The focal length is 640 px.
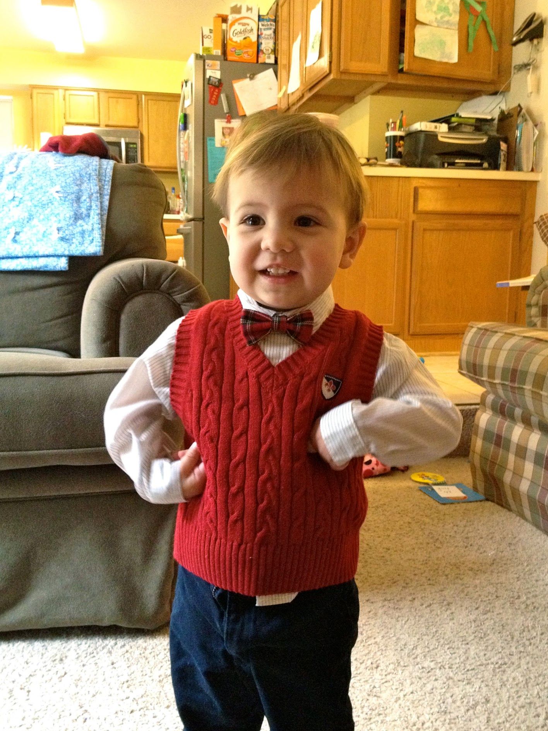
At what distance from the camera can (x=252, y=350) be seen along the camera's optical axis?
628 millimetres

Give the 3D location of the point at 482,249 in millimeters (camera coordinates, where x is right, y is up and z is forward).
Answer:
(1011, 560, 3088)

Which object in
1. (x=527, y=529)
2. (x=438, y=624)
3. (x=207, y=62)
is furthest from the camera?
(x=207, y=62)

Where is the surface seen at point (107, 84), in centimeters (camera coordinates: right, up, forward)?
(-173, 293, 667)

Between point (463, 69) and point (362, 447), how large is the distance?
3017 mm

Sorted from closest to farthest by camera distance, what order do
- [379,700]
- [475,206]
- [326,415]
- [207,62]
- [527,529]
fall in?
[326,415], [379,700], [527,529], [475,206], [207,62]

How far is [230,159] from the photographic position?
66 cm

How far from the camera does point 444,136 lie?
2949mm

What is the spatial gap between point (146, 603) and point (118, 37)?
239 inches

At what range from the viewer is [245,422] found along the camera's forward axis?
0.60 metres

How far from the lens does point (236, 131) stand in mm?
693

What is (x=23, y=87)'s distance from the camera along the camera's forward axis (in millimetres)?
6634

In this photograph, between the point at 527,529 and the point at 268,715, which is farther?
the point at 527,529

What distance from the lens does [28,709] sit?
3.25ft

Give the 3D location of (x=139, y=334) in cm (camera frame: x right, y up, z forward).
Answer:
(-27, 6, 129)

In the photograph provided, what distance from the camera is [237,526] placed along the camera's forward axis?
23.9 inches

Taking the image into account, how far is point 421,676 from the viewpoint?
1062mm

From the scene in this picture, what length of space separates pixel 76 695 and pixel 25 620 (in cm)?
20

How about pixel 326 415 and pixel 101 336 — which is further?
pixel 101 336

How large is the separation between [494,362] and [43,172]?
1291mm

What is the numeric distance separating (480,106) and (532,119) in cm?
43

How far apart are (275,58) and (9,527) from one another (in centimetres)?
358

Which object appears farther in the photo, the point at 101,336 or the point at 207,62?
the point at 207,62
